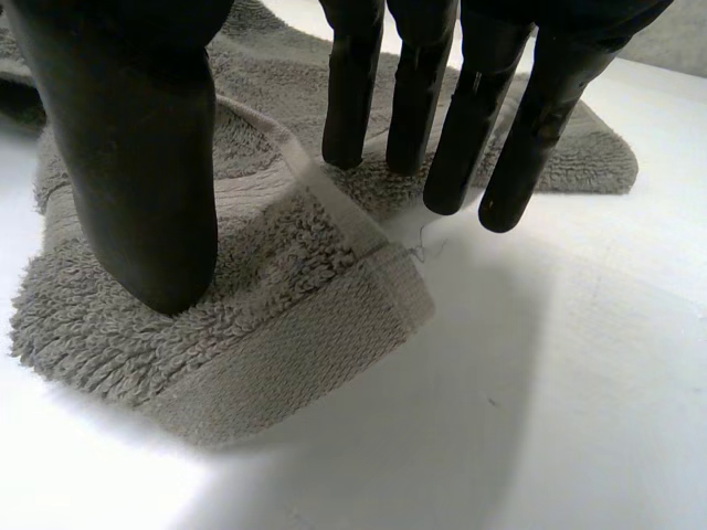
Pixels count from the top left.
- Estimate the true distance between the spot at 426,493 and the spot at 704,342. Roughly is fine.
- Straight line: 13 centimetres.
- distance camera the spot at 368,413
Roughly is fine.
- About 12 centimetres from the camera.
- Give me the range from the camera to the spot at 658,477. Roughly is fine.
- Maybe 12 centimetres.
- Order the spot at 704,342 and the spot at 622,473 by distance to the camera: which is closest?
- The spot at 622,473, I think.
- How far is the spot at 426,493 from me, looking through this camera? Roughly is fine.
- 11 centimetres.
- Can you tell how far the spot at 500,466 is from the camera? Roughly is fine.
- About 12 centimetres.
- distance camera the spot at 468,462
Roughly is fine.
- 11 centimetres or so.
